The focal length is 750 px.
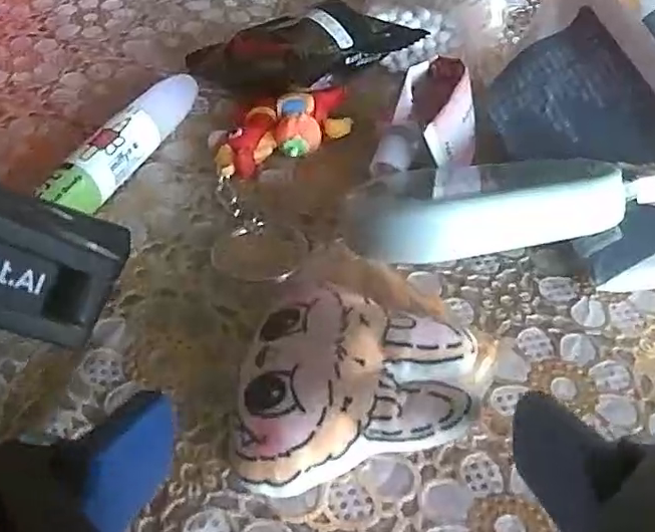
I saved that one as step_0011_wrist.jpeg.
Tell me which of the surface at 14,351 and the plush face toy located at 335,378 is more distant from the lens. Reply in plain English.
Between the surface at 14,351 and the plush face toy located at 335,378, the one lying at greater depth is the surface at 14,351.

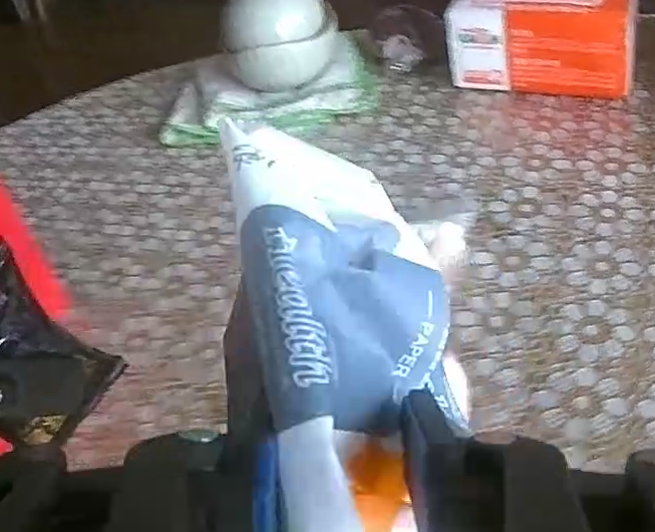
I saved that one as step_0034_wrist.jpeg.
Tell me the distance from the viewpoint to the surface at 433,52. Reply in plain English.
The distance from the camera to the surface at 433,52 is 56.2 cm.

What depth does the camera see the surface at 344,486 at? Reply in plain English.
From the lens, the surface at 344,486 is about 10.5 cm away.

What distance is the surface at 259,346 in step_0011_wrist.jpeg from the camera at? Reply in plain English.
The depth of the surface at 259,346 in step_0011_wrist.jpeg is 16.5 cm.

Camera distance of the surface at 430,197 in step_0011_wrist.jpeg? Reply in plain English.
Relative to the camera, the surface at 430,197 in step_0011_wrist.jpeg sits at a depth of 18.8 cm.

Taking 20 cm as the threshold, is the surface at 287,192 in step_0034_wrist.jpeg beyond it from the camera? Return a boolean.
false

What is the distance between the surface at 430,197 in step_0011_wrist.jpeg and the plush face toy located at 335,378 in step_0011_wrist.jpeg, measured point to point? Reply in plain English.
The 3D distance between the surface at 430,197 in step_0011_wrist.jpeg and the plush face toy located at 335,378 in step_0011_wrist.jpeg comes to 6.1 cm.

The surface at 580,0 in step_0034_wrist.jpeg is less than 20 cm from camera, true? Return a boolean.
false

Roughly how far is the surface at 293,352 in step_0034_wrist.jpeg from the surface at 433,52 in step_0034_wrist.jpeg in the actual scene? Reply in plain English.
A string stretched from the surface at 293,352 in step_0034_wrist.jpeg to the surface at 433,52 in step_0034_wrist.jpeg would measure 49.3 cm.

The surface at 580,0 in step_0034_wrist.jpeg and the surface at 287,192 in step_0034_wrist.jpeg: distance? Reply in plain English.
The distance of the surface at 580,0 in step_0034_wrist.jpeg from the surface at 287,192 in step_0034_wrist.jpeg is about 40.6 cm.

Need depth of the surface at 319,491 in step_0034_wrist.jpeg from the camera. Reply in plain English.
The camera depth at the surface at 319,491 in step_0034_wrist.jpeg is 10.3 cm.

